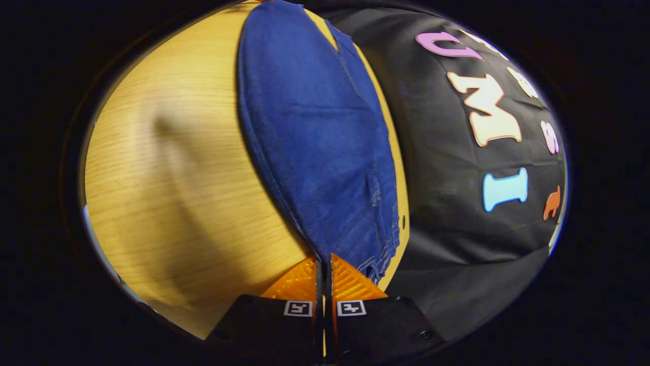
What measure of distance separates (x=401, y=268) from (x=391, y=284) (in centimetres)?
12.2

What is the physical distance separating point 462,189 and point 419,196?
20.6 centimetres

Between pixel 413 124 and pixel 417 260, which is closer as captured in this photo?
pixel 413 124

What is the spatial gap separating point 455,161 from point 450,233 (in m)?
0.379

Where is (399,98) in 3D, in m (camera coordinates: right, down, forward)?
(0.320, -0.432, 0.552)

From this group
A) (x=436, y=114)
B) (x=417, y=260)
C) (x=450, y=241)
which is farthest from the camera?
(x=417, y=260)

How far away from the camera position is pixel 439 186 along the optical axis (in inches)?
21.99

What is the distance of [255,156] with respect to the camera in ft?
0.339

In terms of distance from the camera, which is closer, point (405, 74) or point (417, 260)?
point (405, 74)

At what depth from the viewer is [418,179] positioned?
0.612 metres

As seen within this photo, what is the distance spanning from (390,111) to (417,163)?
290 mm

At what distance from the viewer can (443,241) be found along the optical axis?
0.605 meters

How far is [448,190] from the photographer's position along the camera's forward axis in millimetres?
535

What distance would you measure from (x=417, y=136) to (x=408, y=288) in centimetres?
84.5

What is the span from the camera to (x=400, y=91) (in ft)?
1.755

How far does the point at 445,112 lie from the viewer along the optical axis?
45.0 centimetres

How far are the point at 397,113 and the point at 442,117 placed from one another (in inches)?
7.86

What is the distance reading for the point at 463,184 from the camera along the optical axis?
19.05 inches

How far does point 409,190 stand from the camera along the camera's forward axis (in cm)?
65.2

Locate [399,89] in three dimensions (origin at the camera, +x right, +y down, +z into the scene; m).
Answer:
(0.321, -0.484, 0.532)

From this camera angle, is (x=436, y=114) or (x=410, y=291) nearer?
(x=436, y=114)

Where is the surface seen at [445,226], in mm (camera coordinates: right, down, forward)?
(553, 209, 579)

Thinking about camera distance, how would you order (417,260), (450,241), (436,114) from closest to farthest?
(436,114) → (450,241) → (417,260)
